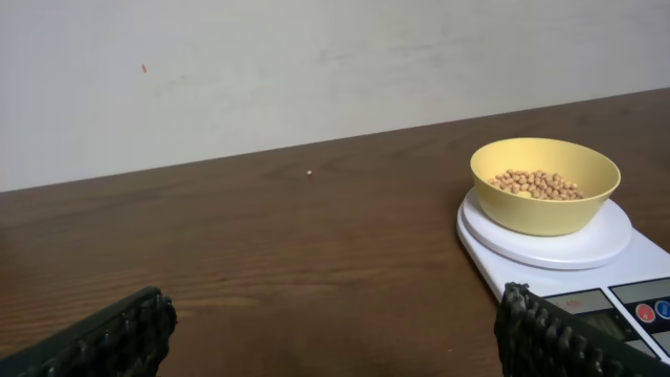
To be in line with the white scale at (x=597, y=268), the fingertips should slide 8 in right.
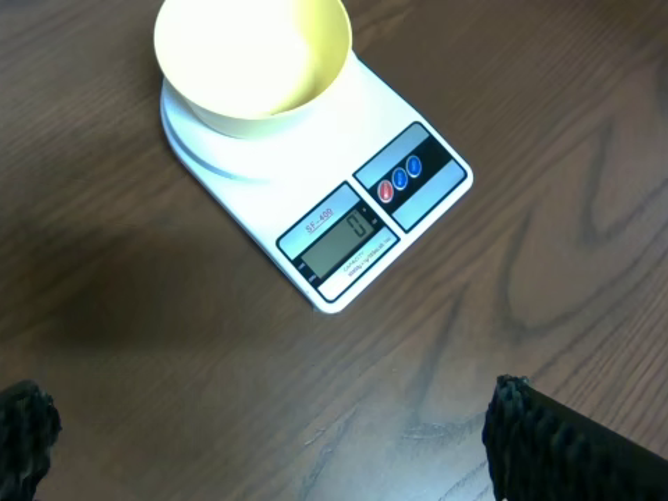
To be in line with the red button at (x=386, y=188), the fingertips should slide 3 in right.
